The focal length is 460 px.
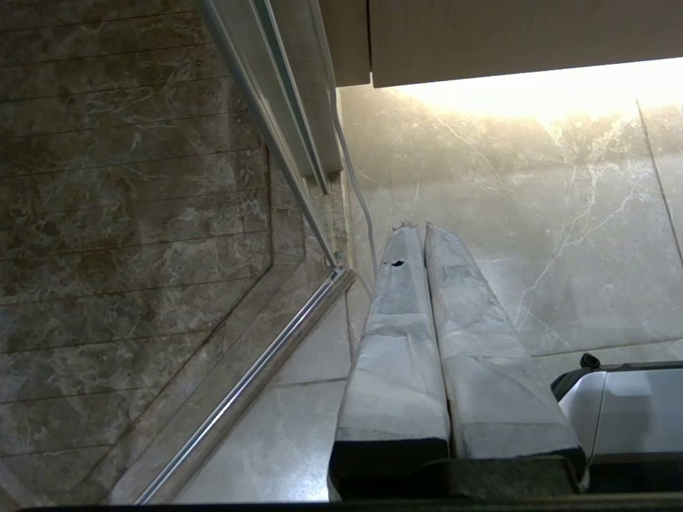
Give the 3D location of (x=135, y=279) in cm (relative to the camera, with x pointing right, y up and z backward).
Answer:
(-32.9, -3.7, -75.7)

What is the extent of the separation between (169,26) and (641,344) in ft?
3.283

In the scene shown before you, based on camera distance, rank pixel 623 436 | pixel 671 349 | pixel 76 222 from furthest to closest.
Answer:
pixel 76 222 → pixel 671 349 → pixel 623 436

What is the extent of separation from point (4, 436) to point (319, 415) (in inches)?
18.30

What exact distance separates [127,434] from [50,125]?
1.853 feet

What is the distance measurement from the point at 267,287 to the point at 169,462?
0.935ft

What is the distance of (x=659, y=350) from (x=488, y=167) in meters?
0.404

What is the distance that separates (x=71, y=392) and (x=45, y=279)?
0.625 ft

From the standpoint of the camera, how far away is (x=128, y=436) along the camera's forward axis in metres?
0.685

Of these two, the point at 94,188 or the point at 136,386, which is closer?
the point at 136,386

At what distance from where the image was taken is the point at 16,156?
2.790 feet

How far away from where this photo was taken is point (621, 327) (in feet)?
2.267

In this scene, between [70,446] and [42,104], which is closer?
[70,446]

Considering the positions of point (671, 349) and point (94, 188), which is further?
point (94, 188)

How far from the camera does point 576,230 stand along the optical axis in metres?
0.739

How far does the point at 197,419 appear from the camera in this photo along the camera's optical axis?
679mm

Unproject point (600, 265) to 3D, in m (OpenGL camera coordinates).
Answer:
(0.423, -0.016, -0.719)

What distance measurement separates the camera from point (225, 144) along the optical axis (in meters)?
0.825

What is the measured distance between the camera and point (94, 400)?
2.311 feet

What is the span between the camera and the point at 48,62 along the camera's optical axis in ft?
2.947

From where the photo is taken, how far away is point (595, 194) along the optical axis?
29.61 inches

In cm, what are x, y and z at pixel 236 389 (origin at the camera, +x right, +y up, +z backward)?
(-15.5, -19.6, -68.4)

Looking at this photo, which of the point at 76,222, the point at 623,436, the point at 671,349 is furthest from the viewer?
the point at 76,222
